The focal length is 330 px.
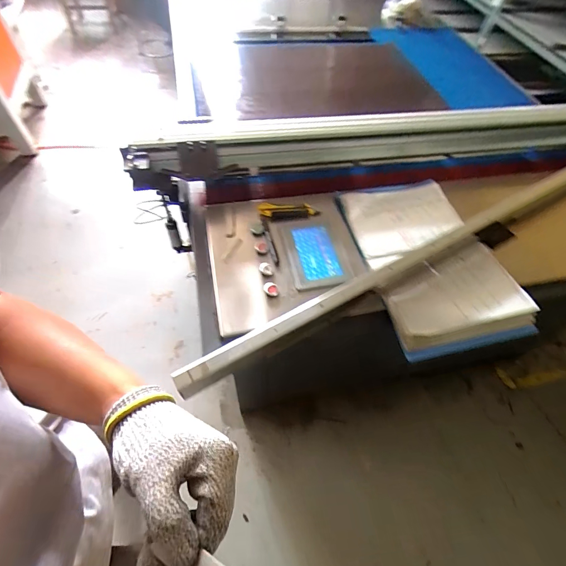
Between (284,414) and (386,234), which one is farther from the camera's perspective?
(284,414)

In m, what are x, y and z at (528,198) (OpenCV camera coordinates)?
(0.583, -0.200, 0.790)

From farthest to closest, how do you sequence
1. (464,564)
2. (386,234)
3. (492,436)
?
(492,436) > (464,564) > (386,234)

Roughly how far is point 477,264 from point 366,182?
402 mm

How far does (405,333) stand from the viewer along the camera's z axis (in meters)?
0.662

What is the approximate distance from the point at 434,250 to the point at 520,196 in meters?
0.298

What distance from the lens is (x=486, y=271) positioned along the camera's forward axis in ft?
2.547

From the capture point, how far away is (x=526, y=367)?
1421 mm

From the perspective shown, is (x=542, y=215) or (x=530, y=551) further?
(x=542, y=215)

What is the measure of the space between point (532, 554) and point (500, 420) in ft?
1.406

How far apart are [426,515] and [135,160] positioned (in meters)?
1.453

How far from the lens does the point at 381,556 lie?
1.071m

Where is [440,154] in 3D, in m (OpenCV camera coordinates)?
(0.463, -0.380, 0.982)

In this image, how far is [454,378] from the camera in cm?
134.7

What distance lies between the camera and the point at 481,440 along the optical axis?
4.211ft

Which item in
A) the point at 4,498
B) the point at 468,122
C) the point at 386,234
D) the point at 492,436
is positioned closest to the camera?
the point at 4,498

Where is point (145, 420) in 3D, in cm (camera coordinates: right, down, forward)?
(-10.1, 10.1, 24.2)

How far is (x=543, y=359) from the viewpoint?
1.440 metres

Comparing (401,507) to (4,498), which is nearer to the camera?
(4,498)

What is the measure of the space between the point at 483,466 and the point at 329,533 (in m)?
0.644

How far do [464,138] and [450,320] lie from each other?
0.584 meters

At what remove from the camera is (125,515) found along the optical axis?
73.6 centimetres

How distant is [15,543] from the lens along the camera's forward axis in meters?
0.213
